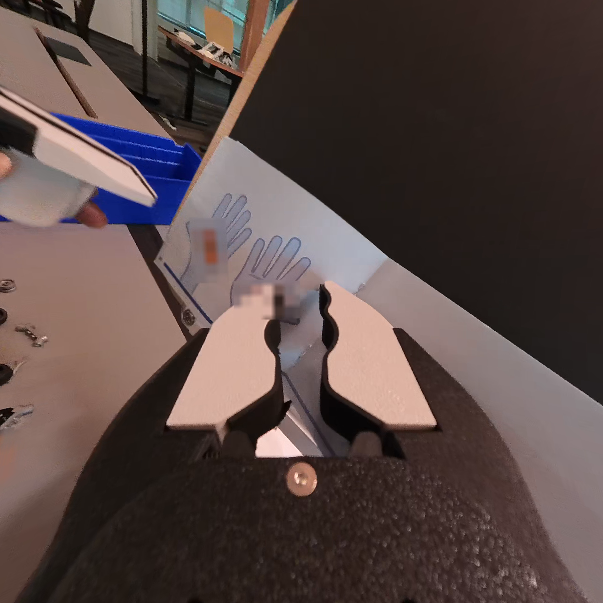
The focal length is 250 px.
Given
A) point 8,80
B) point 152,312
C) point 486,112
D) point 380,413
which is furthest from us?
point 8,80

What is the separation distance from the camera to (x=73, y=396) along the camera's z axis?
0.859ft

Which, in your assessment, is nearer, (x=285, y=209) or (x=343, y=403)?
(x=343, y=403)

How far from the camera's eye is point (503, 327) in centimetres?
11.6

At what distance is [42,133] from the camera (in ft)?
0.40

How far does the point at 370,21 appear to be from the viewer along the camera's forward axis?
0.14 m

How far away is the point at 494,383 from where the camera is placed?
0.12 m

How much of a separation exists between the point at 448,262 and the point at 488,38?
10.8 cm

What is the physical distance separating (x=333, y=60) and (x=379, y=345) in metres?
0.17

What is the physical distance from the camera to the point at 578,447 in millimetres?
102

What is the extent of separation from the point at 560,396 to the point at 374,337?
87 millimetres

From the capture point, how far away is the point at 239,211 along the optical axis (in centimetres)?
17.4

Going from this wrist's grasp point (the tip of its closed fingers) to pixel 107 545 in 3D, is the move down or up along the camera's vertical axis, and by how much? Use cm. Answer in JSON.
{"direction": "down", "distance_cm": 4.8}

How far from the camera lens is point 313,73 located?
0.15 meters

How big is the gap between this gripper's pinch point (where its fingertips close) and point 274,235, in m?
0.04

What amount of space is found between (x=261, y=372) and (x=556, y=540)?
14.0cm

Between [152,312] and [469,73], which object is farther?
[152,312]

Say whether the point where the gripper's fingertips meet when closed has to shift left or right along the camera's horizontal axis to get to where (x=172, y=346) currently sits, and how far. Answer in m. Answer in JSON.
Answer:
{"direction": "left", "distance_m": 0.174}

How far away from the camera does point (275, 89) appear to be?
0.17 m

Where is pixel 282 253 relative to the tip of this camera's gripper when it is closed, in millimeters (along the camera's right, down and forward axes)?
(-12, -22, 14)

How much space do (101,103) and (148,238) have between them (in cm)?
57.2

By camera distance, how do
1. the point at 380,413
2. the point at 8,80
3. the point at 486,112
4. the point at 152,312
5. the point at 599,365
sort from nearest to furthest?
1. the point at 380,413
2. the point at 599,365
3. the point at 486,112
4. the point at 152,312
5. the point at 8,80

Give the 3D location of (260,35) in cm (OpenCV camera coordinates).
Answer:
(-54.8, -355.2, 338.4)

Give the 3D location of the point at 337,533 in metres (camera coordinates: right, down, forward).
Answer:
(0.006, 0.039, 0.043)

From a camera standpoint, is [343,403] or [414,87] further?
[414,87]

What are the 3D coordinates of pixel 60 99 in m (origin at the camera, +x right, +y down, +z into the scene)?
(-0.593, -0.499, 0.623)

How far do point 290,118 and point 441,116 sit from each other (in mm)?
87
